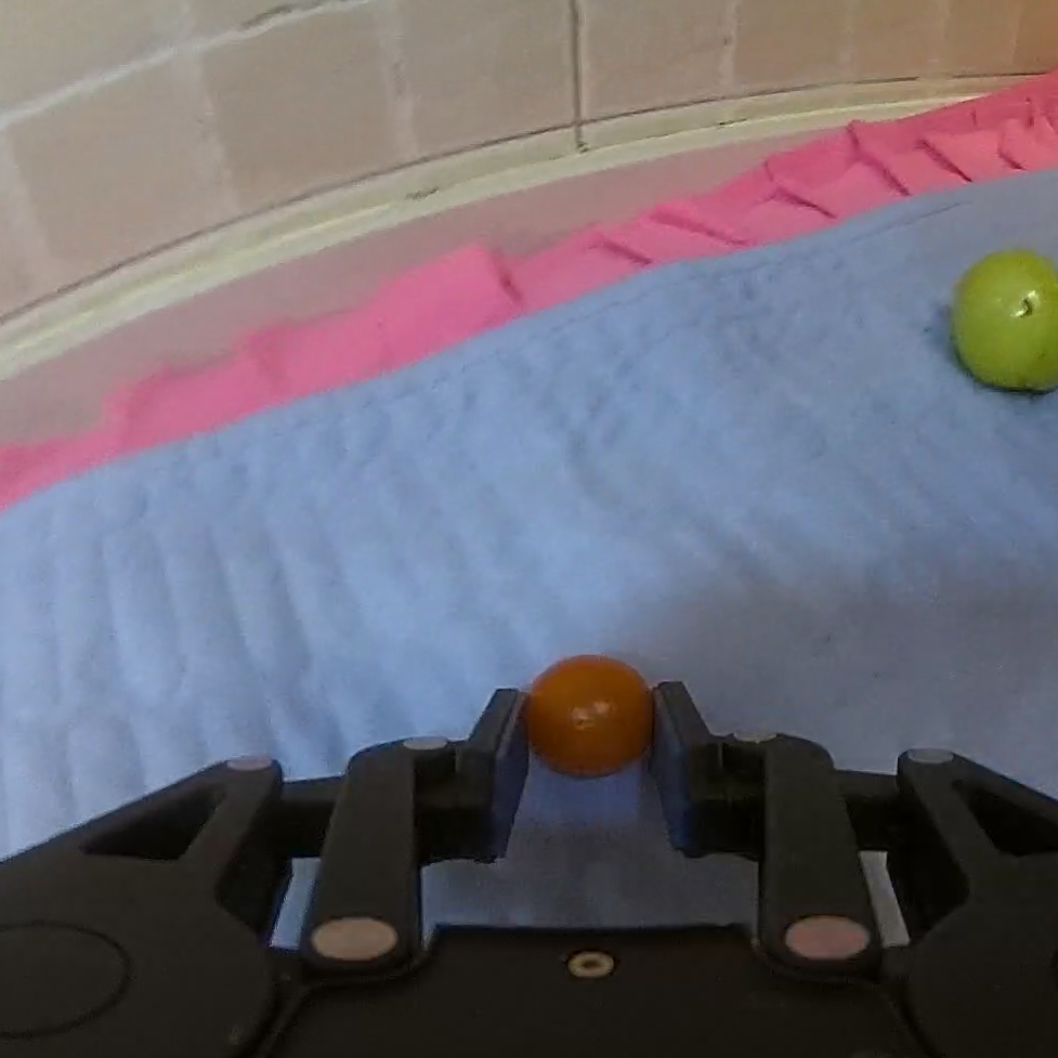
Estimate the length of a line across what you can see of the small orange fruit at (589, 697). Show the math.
True size ≈ 2.1 cm
Edges: (589, 655), (589, 776)
Apparent size = 776 - 655 = 121 px
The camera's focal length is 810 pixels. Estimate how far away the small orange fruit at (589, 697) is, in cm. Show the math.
Distance from the camera = focal length * true size / apparent size = 810 * 2.1 / 121 = 14.1 cm
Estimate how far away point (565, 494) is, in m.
0.215
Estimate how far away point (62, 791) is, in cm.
13.6
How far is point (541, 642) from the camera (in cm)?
18.5
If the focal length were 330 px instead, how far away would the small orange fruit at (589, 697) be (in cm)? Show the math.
Distance from the camera = focal length * true size / apparent size = 330 * 2.1 / 121 = 5.7 cm
